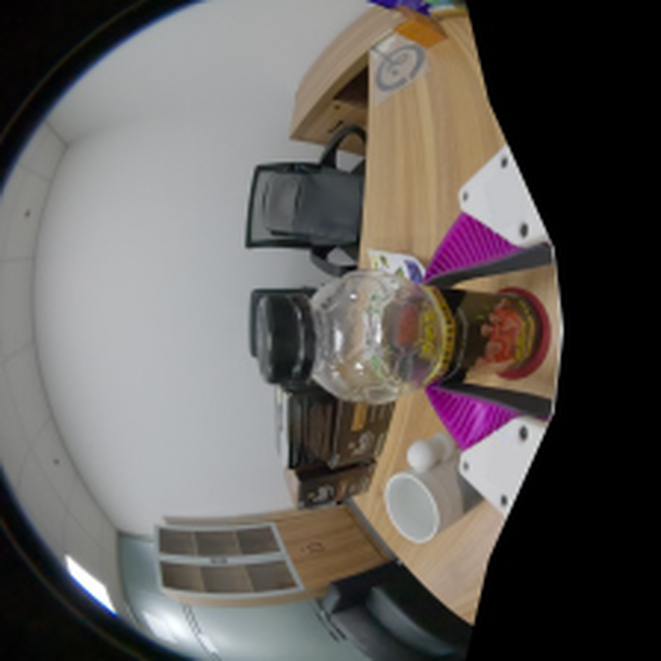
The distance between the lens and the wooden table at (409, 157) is 0.321 metres.
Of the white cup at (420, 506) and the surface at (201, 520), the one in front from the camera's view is the white cup at (420, 506).
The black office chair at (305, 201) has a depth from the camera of 0.942 metres.
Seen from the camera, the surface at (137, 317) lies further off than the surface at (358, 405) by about 0.859 metres.
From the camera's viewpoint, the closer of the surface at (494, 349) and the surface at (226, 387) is the surface at (494, 349).
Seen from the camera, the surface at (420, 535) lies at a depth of 0.193 metres.
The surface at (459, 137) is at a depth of 0.225 metres.
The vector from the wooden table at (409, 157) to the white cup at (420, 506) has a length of 0.485 metres.
